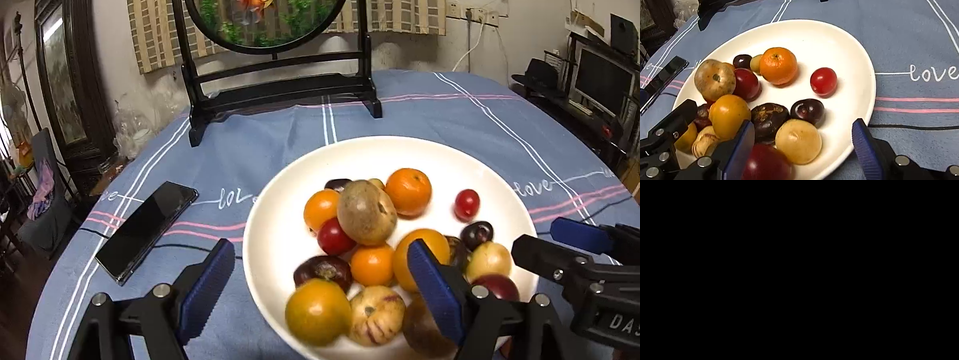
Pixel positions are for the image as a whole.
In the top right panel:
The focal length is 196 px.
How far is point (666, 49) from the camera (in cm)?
42.5
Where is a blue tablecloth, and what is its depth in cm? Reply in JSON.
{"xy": [949, 18], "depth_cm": 24.2}
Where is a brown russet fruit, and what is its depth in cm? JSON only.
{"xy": [714, 79], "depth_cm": 18.4}
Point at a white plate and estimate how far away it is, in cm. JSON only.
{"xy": [863, 69], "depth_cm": 19.3}
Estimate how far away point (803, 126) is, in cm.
15.4
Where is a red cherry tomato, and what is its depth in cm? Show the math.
Pixel: (823, 81)
Opposite edges: (823, 67), (823, 98)
Size in pixels = 98 − 67 = 31 px
Physical size ≈ 3.2 cm
Distance = focal length × physical size ÷ size in pixels = 196 × 3.2 ÷ 31 = 20.2 cm
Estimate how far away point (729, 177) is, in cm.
7.1
